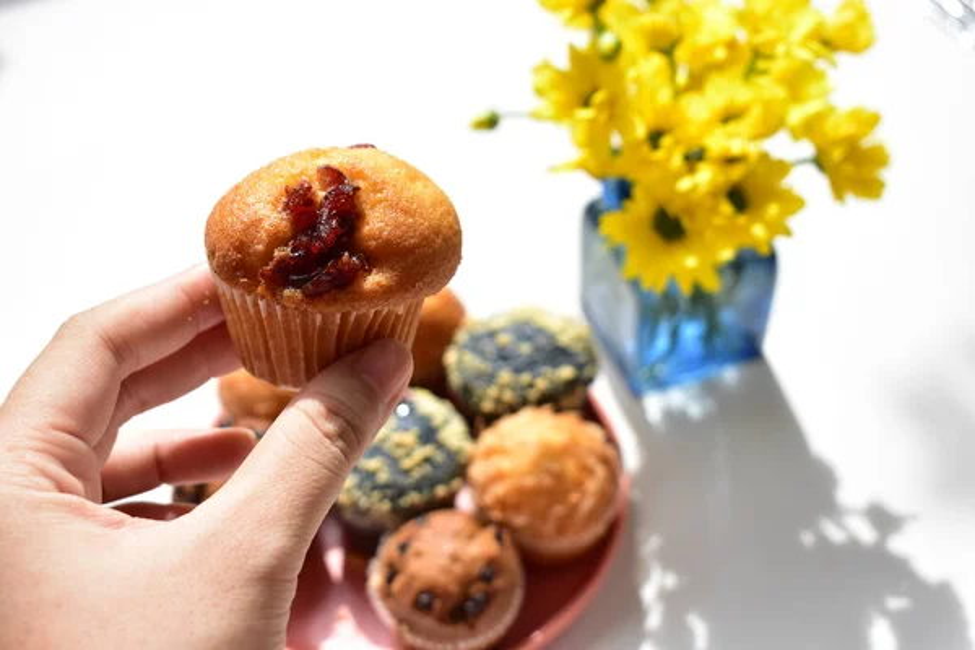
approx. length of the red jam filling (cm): 3.1
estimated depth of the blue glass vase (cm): 46.8
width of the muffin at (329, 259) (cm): 6.1
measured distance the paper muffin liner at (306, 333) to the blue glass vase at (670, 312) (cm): 15.4
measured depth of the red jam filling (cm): 33.6
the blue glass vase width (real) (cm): 6.9
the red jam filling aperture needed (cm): 1.8
